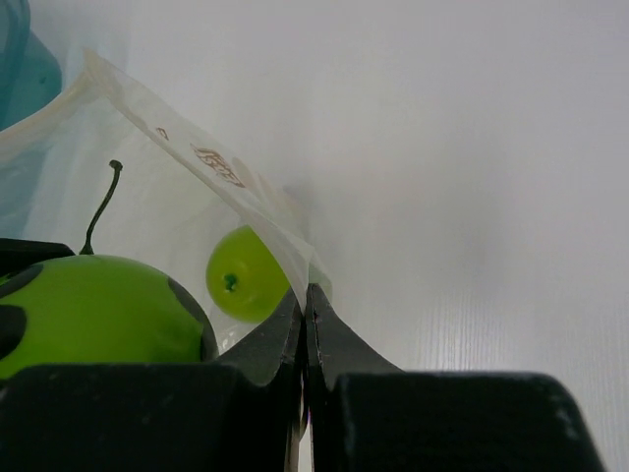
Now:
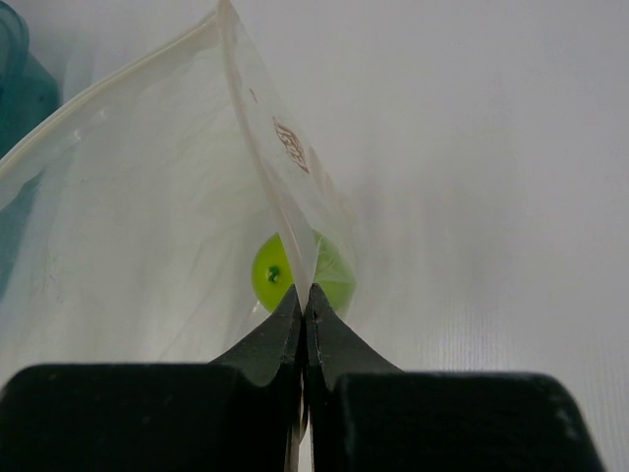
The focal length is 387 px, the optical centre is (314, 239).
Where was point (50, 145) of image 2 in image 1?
[51, 127]
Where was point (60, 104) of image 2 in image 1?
[61, 85]
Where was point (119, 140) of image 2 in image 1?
[121, 124]
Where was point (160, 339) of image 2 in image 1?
hidden
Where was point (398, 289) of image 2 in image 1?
[397, 285]
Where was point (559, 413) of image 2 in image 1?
on the gripper
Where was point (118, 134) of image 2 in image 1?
[120, 118]
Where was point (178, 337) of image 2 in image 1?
hidden
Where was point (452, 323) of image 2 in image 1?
[449, 320]
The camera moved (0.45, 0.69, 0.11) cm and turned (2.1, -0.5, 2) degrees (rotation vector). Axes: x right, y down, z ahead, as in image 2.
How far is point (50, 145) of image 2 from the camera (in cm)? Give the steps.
Same point in image 1: (51, 127)
Lens distortion: small
Corrected for the turn = (51, 127) rotated by (-2.1, 0.5, -2) degrees = (55, 152)
Parallax in y = 152 - 145 = 7 px, too small to triangulate
Depth by eye ≈ 43.0 cm
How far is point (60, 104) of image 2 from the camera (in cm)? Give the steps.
Same point in image 1: (61, 85)
Lens distortion: small
Corrected for the turn = (61, 85) rotated by (-2.1, 0.5, -2) degrees = (64, 111)
Parallax in y = 111 - 104 = 7 px, too small to triangulate
Depth by eye ≈ 44.5 cm
